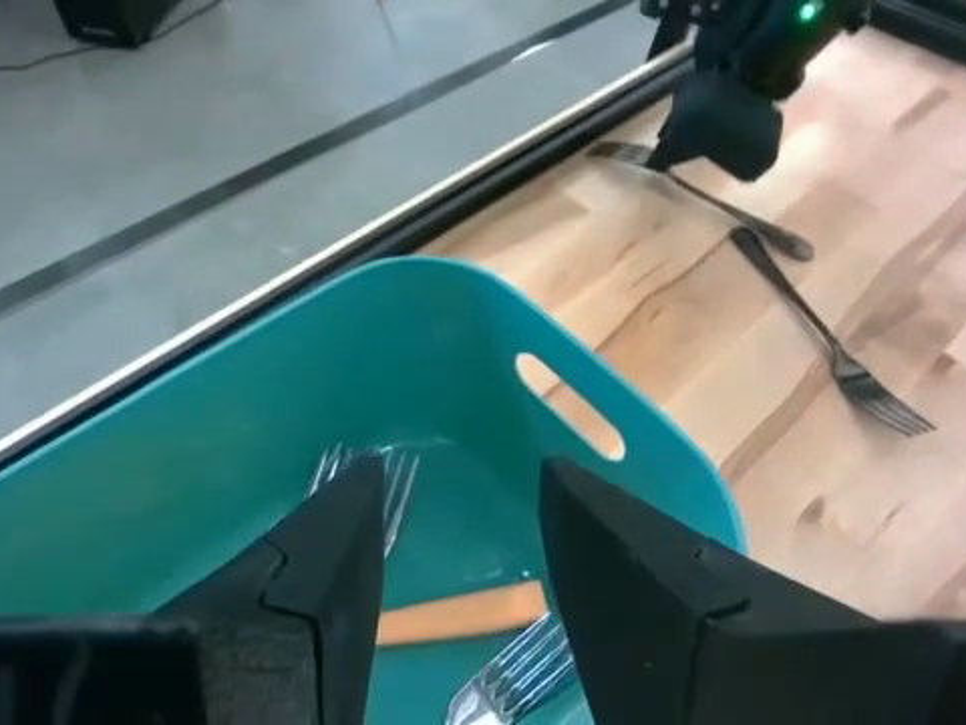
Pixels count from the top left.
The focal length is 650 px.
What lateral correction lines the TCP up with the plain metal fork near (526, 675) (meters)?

0.044 meters right

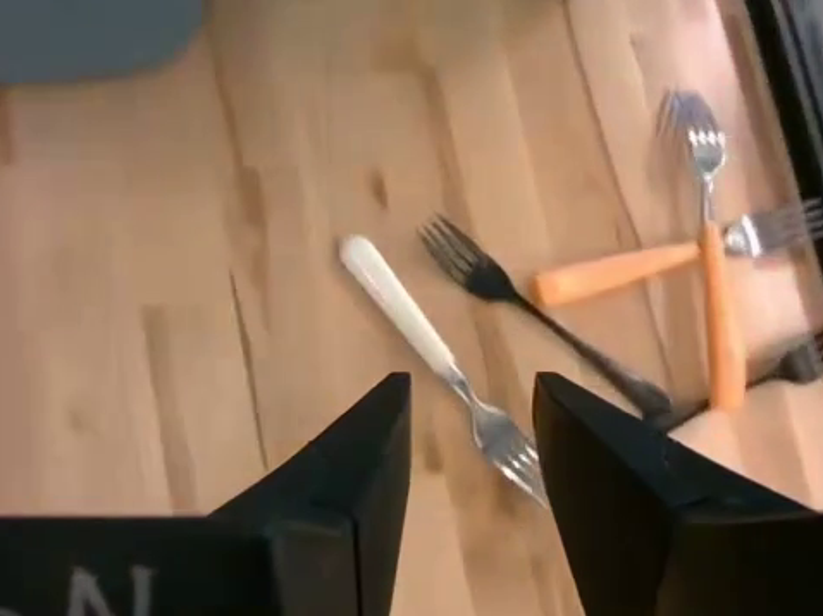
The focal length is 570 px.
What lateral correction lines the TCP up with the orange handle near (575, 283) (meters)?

0.068 meters right

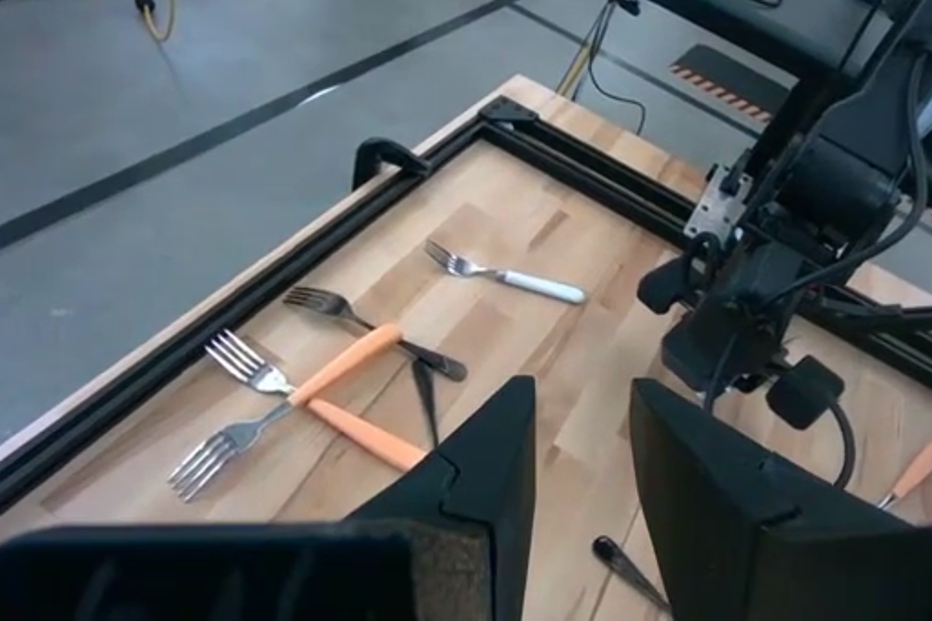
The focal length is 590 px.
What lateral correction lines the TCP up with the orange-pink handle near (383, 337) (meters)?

0.138 meters left

